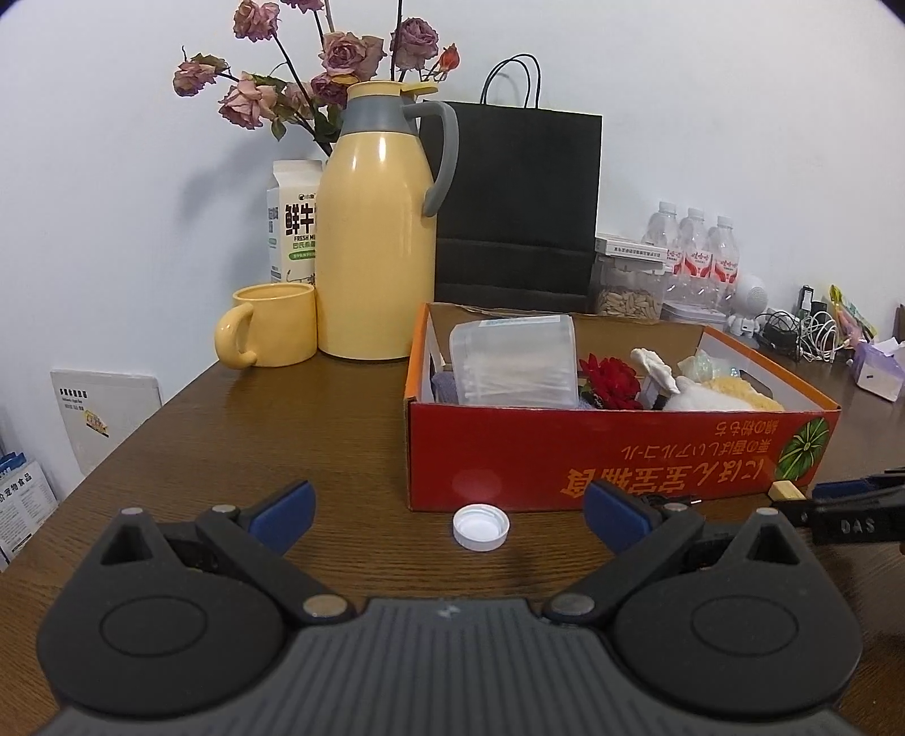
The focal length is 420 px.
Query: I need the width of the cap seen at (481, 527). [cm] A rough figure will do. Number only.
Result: 3
